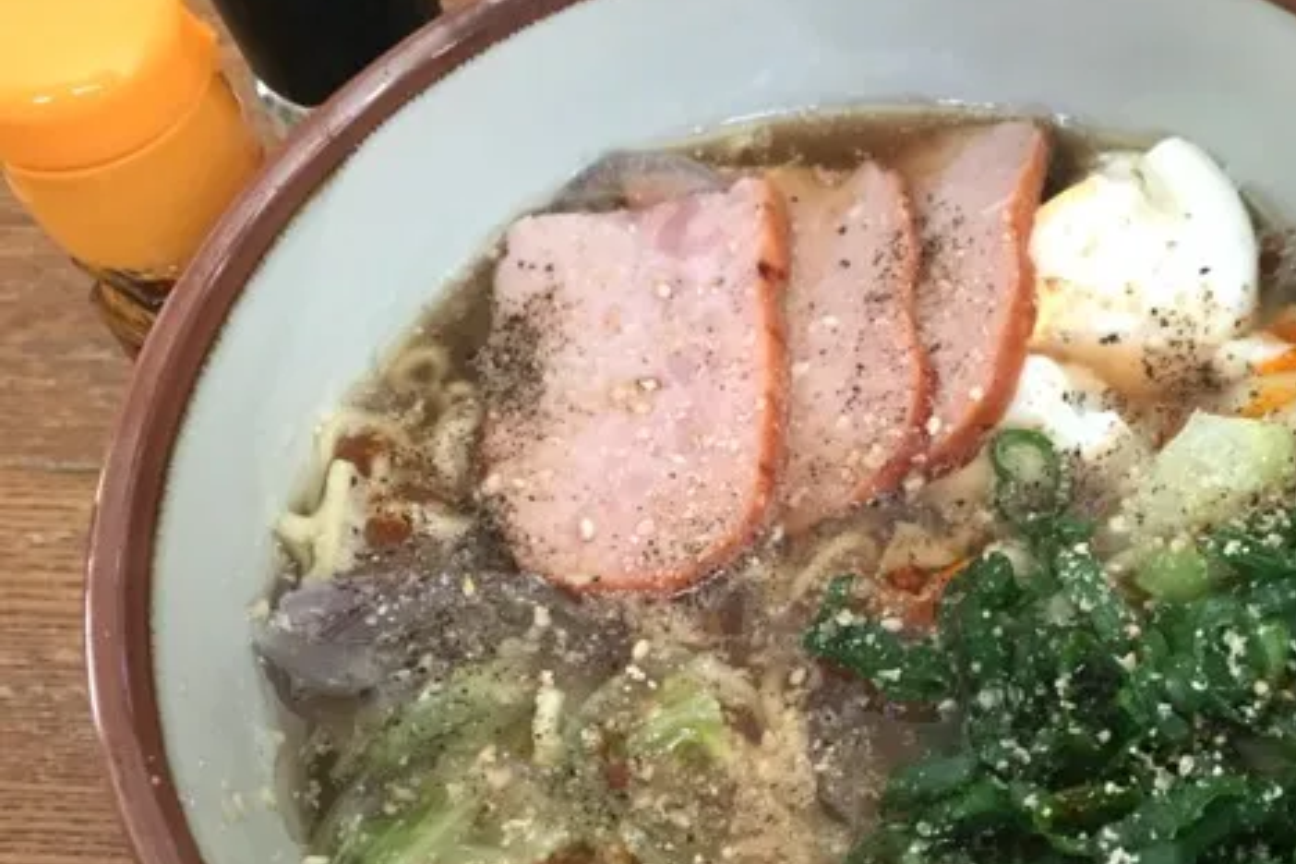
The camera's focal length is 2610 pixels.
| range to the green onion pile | 267 millimetres |
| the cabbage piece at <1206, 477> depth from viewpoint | 304 millimetres |
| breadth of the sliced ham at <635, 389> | 36 millimetres |
